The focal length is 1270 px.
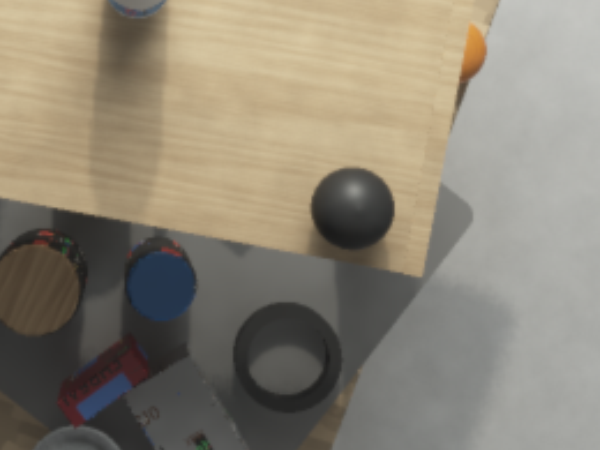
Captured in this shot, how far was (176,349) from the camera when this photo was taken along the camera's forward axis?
3.917 ft

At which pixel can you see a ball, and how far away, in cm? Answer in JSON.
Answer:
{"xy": [351, 208], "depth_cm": 85.2}

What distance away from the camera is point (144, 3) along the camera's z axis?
0.787 meters

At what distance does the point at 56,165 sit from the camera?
0.878 meters

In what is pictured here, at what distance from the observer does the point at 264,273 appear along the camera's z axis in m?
1.211

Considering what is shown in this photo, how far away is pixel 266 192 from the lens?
0.900m
